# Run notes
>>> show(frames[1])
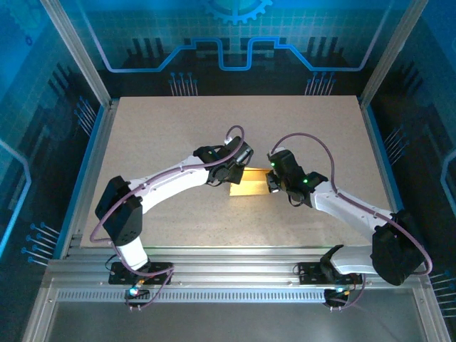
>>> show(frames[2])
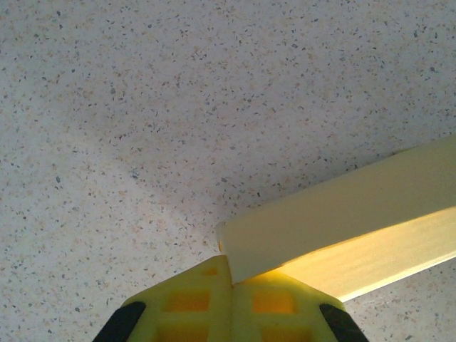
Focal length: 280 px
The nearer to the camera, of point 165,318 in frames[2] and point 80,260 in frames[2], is point 165,318 in frames[2].
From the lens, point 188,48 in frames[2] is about 9.0 inches away.
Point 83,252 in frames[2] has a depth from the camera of 8.7 inches.
